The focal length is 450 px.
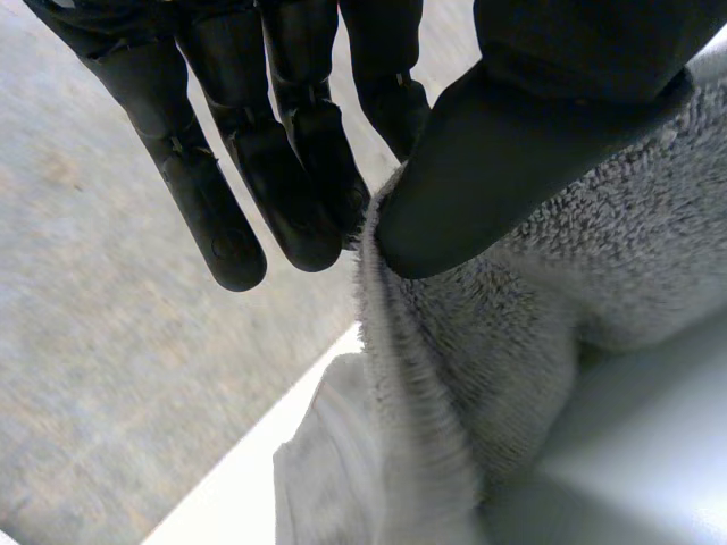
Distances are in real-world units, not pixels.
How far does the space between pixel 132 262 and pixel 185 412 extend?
0.21m

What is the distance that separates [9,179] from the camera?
0.53 metres

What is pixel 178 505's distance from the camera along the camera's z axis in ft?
1.86

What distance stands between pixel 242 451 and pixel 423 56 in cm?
64.2

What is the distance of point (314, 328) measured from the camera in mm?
637

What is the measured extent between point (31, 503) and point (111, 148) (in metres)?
0.44

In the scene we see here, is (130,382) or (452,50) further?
(452,50)

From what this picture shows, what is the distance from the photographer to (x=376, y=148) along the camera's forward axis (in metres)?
0.68

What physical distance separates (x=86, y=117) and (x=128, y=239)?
0.16 metres

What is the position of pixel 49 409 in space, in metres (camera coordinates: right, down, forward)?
(-0.379, 0.160, 0.531)

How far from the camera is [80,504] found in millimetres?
538

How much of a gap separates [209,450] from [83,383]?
0.581 feet

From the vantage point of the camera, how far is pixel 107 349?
21.77 inches

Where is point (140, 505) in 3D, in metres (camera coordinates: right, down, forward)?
(-0.283, 0.290, 0.558)

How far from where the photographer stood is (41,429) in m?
0.53

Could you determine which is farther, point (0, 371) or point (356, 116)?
point (356, 116)

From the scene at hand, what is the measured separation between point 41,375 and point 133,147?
30.2 cm

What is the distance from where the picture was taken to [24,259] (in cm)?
52.9

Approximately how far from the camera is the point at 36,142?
537mm

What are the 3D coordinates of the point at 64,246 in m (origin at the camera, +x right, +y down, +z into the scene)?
(-0.368, -0.036, 0.542)
